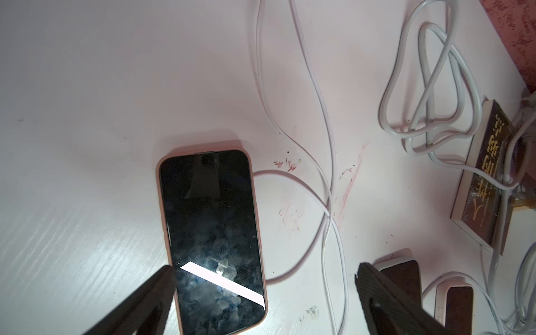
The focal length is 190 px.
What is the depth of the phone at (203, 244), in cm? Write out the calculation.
Real size ~ 7.3 cm
Opposite edges: (167, 249), (259, 237)
Apparent size = sqrt((259 - 167)**2 + (249 - 237)**2) = 93 px
Distance from the camera = focal length * real size / apparent size = 190 * 7.3 / 93 = 14.9 cm
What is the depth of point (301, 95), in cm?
19.8
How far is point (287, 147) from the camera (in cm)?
19.2
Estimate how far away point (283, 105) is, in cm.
19.1
